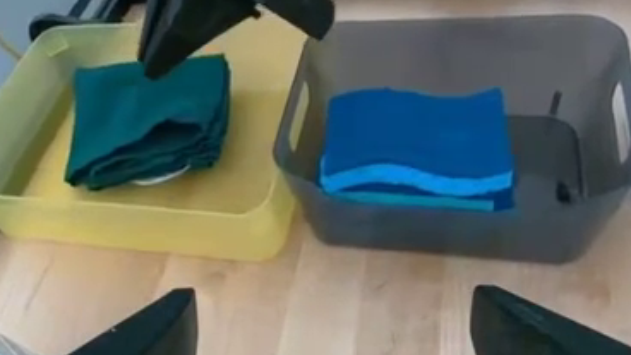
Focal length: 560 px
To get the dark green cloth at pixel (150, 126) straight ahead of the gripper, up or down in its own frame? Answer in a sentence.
Shift down.

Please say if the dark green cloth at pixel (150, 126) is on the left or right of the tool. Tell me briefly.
Left.

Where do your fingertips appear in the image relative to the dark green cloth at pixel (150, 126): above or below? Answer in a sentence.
The fingertips appear below the dark green cloth at pixel (150, 126) in the image.

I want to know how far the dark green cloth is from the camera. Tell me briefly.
Close to 427 mm.

